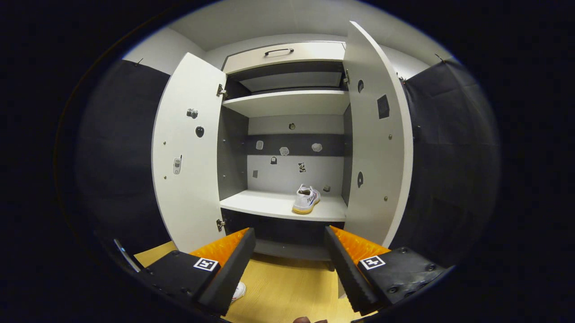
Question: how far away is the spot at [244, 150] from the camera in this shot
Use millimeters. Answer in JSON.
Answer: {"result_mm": 737}

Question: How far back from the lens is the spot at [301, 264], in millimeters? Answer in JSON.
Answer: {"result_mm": 517}

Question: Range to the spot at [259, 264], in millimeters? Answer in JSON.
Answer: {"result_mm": 502}

